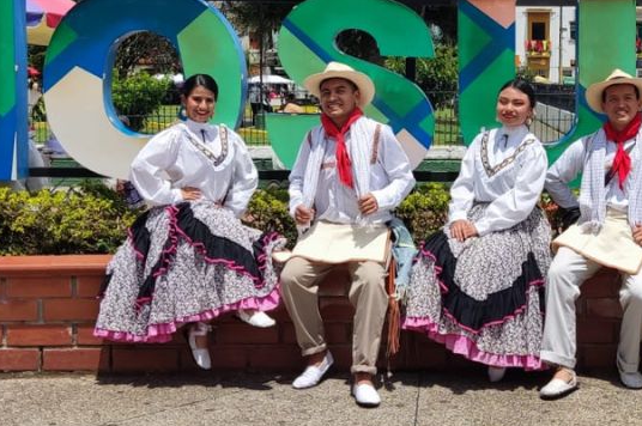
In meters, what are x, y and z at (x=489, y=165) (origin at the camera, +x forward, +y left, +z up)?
(5.02, -0.85, 0.24)

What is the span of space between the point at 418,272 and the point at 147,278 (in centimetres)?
129

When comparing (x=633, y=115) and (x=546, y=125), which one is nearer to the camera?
(x=633, y=115)

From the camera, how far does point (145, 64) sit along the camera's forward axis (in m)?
25.1

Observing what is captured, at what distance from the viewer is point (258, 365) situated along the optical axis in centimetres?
528

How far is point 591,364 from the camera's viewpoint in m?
5.08

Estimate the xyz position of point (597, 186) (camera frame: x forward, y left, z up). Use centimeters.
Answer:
(491, -138, 13)

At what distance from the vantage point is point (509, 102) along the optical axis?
16.5 ft

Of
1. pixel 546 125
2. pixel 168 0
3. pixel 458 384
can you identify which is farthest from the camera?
pixel 546 125

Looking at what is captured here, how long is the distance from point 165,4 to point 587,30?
7.98 feet

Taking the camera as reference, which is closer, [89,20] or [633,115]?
[633,115]

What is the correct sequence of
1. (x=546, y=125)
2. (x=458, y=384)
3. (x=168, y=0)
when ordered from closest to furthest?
(x=458, y=384)
(x=168, y=0)
(x=546, y=125)

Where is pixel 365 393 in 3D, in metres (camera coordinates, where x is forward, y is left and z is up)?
(4.70, -0.22, -0.82)

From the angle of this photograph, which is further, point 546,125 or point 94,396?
point 546,125

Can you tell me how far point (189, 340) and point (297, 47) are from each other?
1.81 m

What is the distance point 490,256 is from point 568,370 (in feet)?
2.13

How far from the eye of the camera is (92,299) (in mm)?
5285

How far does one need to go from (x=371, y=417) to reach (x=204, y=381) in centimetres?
99

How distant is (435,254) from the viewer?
16.2 ft

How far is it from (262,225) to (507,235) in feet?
4.69

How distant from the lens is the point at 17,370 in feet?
17.7

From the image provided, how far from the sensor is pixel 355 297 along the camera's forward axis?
16.0 feet

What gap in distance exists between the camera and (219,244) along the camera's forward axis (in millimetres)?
5002
